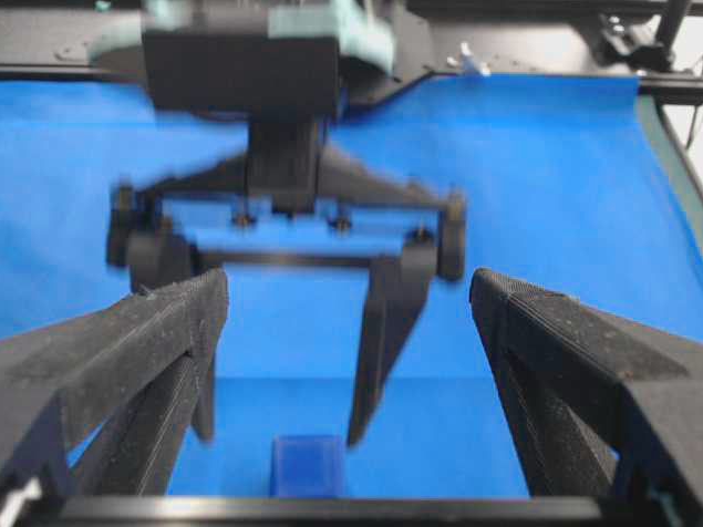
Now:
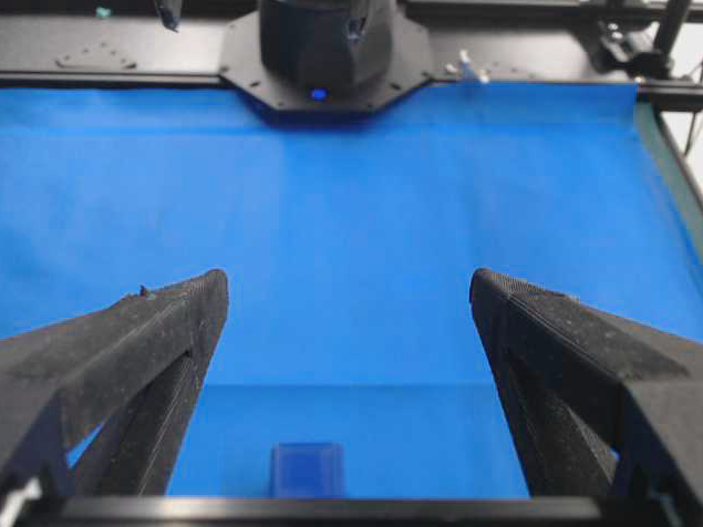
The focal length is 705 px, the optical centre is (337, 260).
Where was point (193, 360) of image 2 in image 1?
on the gripper
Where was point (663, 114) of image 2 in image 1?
[665, 107]
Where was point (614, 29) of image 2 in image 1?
[616, 22]
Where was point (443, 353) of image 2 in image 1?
[444, 346]
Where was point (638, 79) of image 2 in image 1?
[639, 72]
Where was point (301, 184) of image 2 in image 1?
hidden
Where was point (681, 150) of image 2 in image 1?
[683, 143]
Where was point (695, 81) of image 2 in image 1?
[697, 74]
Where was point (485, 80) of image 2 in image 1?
[486, 73]
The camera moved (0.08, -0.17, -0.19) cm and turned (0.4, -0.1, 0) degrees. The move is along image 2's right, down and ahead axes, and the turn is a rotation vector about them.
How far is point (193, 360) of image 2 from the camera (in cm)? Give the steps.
In image 1: it moves with the camera, so can't triangulate
Depth by eye ~ 14.5 cm
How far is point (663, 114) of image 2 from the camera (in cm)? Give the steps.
In image 1: (665, 107)
Lens distortion: small
Corrected for the turn = (665, 107) rotated by (-0.4, 0.1, 0) degrees = (666, 112)
Disparity in x = 666 - 663 = 3 px, too small to triangulate
Depth by eye ~ 66.6 cm
